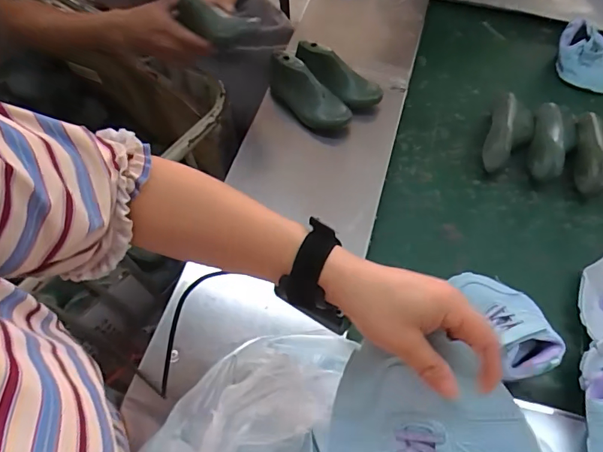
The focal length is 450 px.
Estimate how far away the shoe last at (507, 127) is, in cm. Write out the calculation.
Endpoints: (511, 92), (489, 173)
Actual span ≈ 14.3 cm
Span in pixels = √((511 − 489)² + (173 − 92)²) = 84 px
Distance = focal length × actual span / span in pixels = 450 × 14.3 / 84 = 76.6 cm
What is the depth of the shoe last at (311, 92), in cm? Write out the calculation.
Endpoints: (272, 57), (344, 128)
Actual span ≈ 17.2 cm
Span in pixels = √((344 − 272)² + (128 − 57)²) = 101 px
Distance = focal length × actual span / span in pixels = 450 × 17.2 / 101 = 76.6 cm
